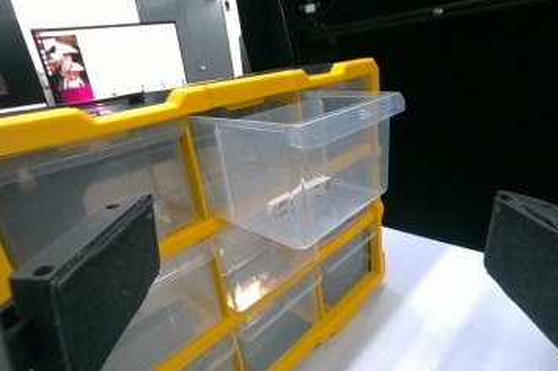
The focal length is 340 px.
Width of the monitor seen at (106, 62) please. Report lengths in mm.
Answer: 309 millimeters wide.
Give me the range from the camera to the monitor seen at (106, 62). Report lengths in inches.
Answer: 59.5 inches or so.
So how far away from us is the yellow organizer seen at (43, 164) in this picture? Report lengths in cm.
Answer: It's roughly 18.0 centimeters from the lens.
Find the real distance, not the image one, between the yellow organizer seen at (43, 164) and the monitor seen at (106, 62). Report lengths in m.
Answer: The distance is about 1.581 meters.
